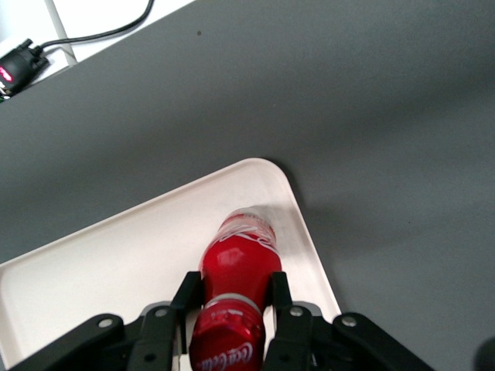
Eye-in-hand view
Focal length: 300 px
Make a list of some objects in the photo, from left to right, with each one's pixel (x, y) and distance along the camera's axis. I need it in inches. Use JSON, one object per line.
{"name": "black cable connector", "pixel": [21, 66], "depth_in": 12.5}
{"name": "white plastic tray", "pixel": [134, 259], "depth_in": 12.2}

